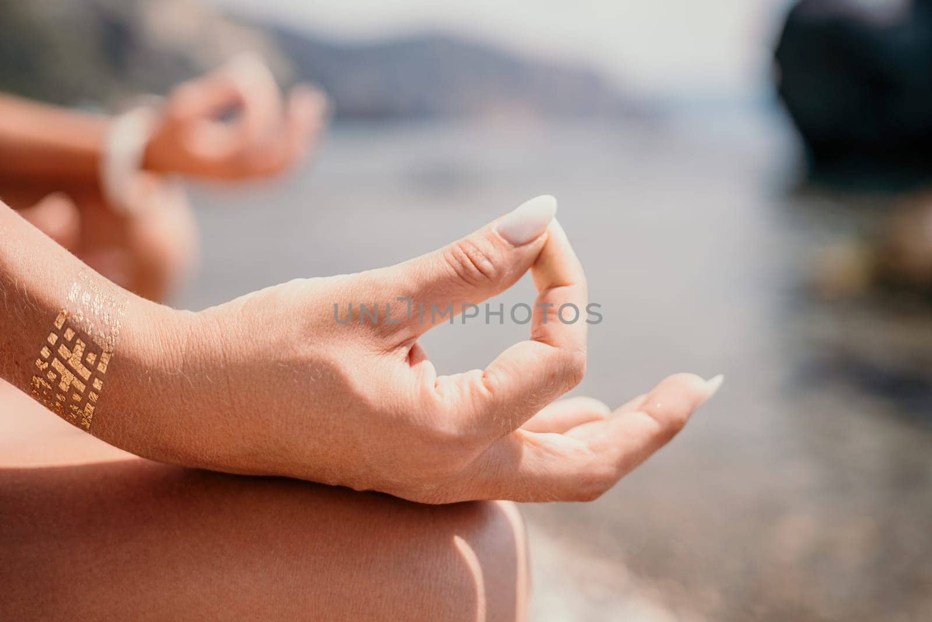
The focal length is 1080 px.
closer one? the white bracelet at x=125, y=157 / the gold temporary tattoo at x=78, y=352 The gold temporary tattoo.
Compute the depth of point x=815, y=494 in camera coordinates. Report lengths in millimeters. 820mm.
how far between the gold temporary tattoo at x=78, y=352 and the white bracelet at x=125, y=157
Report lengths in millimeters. 404mm.
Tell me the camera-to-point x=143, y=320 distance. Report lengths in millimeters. 309mm.
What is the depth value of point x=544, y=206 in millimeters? 316mm.
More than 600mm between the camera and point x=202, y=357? No.
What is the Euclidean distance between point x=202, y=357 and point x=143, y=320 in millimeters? 22mm.
